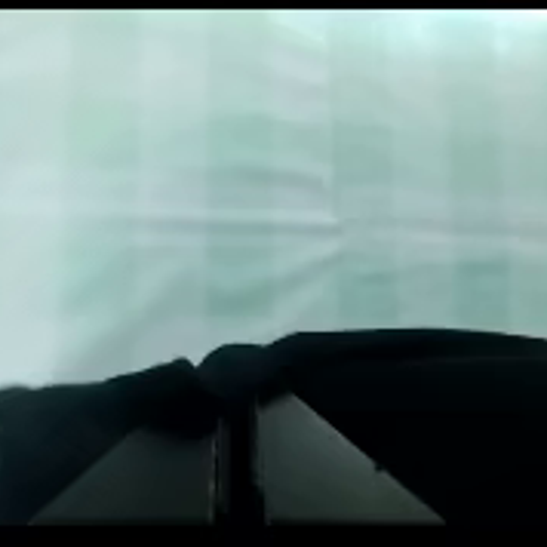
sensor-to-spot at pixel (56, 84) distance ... 15.6 inches
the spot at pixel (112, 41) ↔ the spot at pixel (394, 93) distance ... 6.9 inches
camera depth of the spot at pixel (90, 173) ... 15.5 inches
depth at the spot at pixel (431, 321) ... 17.5 inches
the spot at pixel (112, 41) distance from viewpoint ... 16.1 inches
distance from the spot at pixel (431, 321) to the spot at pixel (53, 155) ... 9.3 inches
